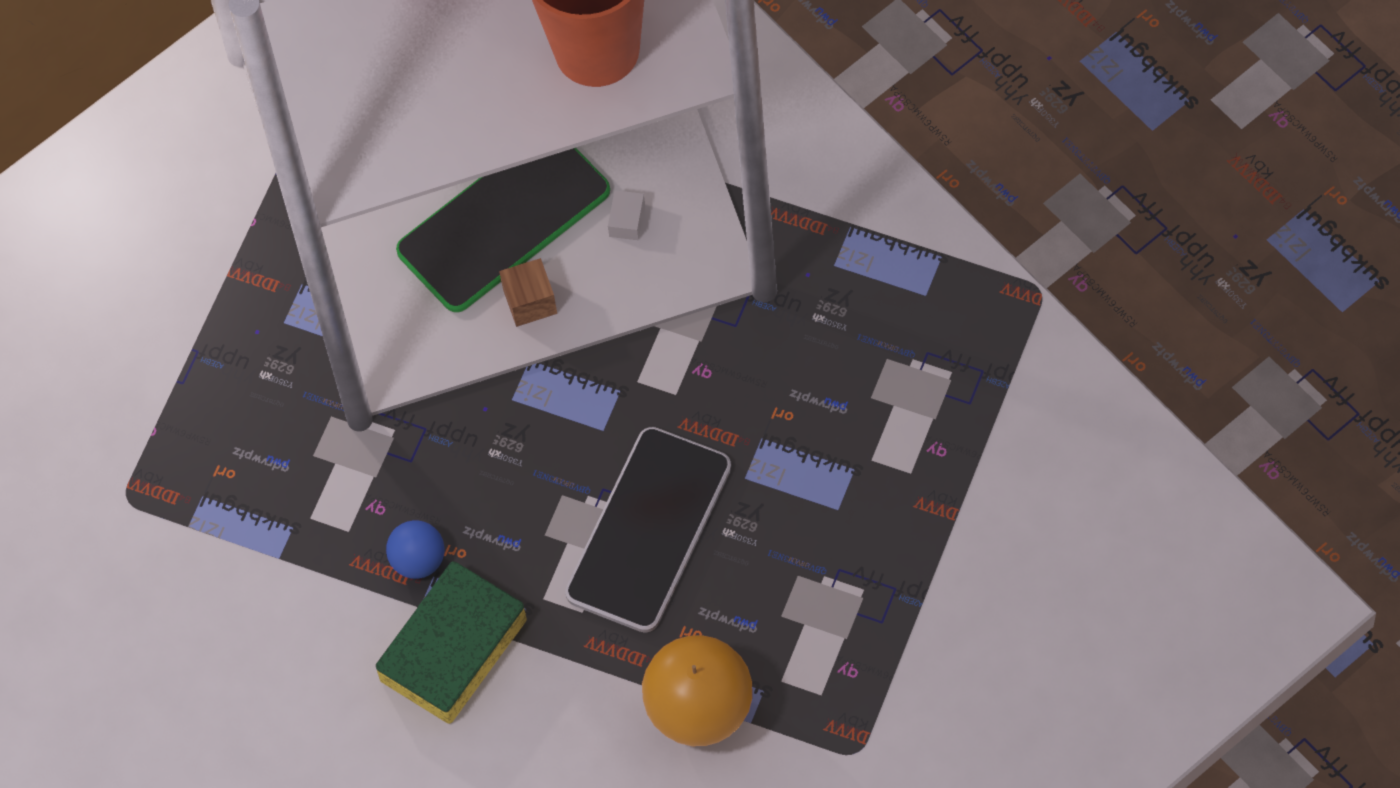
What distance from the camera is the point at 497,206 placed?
3352 mm

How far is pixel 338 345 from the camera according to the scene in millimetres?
3172

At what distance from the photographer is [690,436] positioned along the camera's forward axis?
3.284 metres

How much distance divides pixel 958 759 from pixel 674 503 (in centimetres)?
26.8

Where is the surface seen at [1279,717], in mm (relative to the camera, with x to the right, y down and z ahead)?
(475, 265, 3865)

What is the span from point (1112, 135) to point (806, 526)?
94.7cm

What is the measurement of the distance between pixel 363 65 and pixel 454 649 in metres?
0.407

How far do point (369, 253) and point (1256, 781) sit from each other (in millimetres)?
942

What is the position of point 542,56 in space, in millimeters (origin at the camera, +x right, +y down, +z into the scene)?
(-103, -220, 3078)

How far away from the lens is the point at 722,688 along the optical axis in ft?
10.289

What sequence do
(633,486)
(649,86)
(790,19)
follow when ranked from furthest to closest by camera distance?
(790,19) > (633,486) > (649,86)

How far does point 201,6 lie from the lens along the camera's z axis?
143.39 inches

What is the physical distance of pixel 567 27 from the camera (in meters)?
2.978

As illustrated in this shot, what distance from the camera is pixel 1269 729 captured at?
3861 millimetres

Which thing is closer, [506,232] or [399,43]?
[399,43]

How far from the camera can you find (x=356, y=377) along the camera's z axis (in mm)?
3226

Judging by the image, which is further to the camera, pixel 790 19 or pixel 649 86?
pixel 790 19
